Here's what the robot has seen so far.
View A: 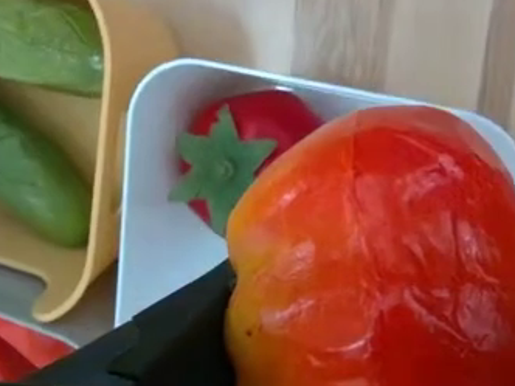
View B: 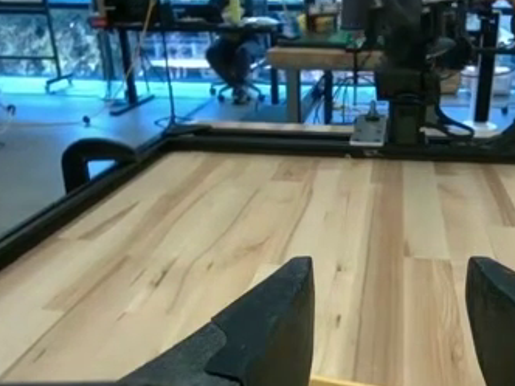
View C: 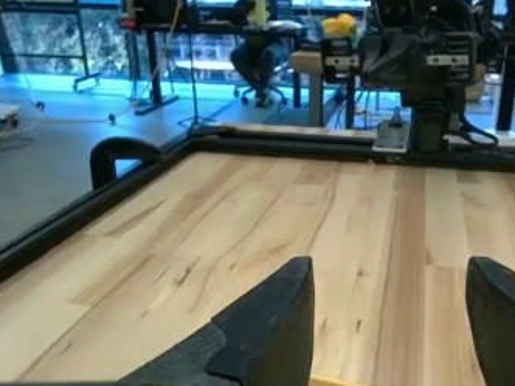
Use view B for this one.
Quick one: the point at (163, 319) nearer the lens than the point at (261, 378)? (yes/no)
no

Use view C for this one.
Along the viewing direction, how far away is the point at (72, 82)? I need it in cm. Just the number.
475.0

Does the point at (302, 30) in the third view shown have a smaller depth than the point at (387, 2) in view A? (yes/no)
no

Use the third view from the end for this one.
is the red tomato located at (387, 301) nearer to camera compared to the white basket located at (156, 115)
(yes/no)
yes

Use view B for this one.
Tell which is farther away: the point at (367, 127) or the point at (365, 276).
point at (367, 127)

